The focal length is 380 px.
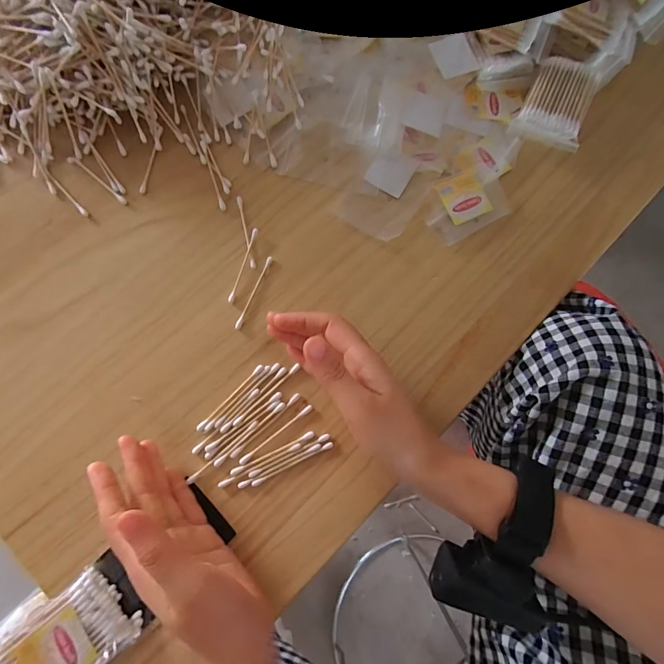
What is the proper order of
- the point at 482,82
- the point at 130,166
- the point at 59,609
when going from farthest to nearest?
the point at 482,82, the point at 130,166, the point at 59,609

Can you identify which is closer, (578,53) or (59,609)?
(59,609)

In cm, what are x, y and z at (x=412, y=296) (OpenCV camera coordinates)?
(6.9, -3.1, 32.5)

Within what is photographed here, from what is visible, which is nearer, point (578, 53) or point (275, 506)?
point (275, 506)

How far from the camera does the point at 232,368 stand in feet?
1.014

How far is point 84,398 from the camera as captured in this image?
0.296 m

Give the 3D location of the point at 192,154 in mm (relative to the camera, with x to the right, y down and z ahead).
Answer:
(-127, -162, 345)

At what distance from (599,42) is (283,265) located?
0.382 meters

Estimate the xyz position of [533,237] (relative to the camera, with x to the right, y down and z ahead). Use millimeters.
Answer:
(184, -87, 343)

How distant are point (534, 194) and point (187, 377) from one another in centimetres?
35.2

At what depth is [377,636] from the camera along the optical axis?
680 millimetres

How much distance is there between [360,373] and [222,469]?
13.7 cm

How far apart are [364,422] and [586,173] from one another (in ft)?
1.093

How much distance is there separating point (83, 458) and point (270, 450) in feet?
0.463

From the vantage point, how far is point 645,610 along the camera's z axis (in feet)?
0.717

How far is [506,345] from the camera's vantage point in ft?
1.051

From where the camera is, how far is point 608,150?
14.47 inches

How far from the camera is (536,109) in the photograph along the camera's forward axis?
0.362 m

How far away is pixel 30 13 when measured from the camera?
0.986 ft

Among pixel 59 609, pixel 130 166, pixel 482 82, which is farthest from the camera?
pixel 482 82

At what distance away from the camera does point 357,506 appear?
29.2cm

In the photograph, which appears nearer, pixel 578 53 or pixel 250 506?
pixel 250 506

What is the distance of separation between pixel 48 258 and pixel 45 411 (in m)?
0.125
